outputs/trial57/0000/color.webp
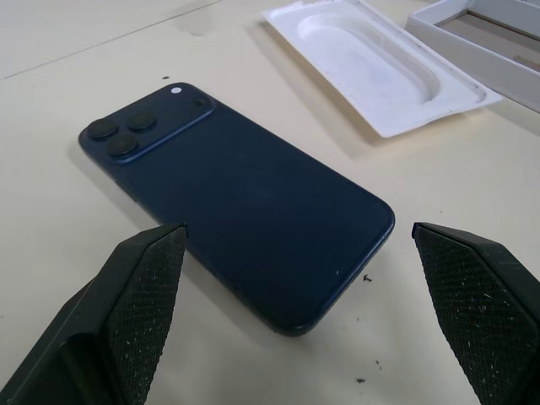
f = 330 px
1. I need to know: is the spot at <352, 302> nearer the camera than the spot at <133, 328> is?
No.
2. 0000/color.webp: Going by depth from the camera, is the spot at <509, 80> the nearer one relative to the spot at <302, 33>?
Yes.
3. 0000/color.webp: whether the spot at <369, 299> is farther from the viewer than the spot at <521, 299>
Yes.
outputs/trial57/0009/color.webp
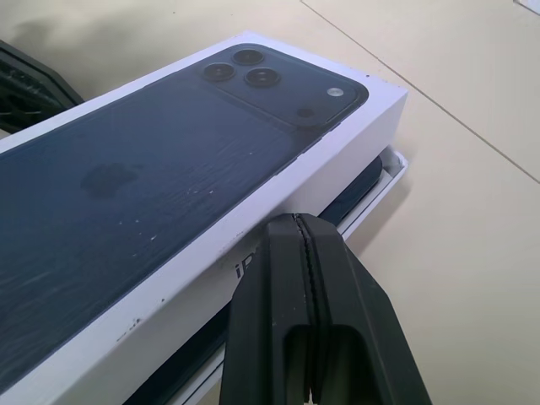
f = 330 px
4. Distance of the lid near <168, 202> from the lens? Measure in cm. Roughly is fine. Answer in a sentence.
The lid near <168, 202> lies at roughly 10 cm from the camera.
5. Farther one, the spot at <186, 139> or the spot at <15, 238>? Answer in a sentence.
Ranking the spot at <186, 139> and the spot at <15, 238> by depth, the farther comes out as the spot at <186, 139>.
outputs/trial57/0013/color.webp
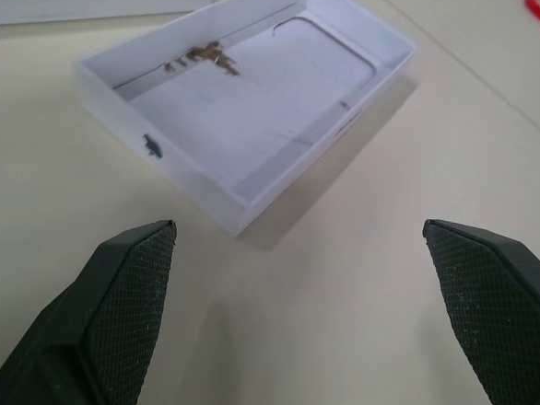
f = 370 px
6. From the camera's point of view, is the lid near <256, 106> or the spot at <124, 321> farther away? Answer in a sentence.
Of the two, the spot at <124, 321> and the lid near <256, 106>, the farther is the lid near <256, 106>.
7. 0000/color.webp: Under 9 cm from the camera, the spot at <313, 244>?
No.
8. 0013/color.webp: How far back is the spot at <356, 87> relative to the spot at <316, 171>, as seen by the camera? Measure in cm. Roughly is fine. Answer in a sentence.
From the camera, the spot at <356, 87> is more distant than the spot at <316, 171> by 5 cm.
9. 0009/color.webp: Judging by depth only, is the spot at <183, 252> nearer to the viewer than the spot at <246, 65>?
Yes.
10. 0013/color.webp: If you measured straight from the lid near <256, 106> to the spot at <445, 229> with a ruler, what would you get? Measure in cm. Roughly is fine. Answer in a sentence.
The spot at <445, 229> lies at a distance from the lid near <256, 106> of about 14 cm.
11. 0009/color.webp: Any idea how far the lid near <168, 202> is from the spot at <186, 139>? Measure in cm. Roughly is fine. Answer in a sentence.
The distance from the lid near <168, 202> to the spot at <186, 139> is 3 cm.
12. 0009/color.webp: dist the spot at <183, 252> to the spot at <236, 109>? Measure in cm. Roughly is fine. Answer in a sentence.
Taking depth into account, the spot at <183, 252> and the spot at <236, 109> are 7 cm apart.
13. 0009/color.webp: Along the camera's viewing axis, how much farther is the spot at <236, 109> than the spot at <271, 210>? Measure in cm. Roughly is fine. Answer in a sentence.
The distance from the camera to the spot at <236, 109> exceeds that to the spot at <271, 210> by 3 cm.
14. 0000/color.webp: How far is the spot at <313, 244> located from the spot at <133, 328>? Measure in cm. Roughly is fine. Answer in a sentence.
Going straight from the spot at <313, 244> to the spot at <133, 328> covers 8 cm.
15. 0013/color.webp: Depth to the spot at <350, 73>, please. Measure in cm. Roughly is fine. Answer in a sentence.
The estimated depth of the spot at <350, 73> from the camera is 26 cm.
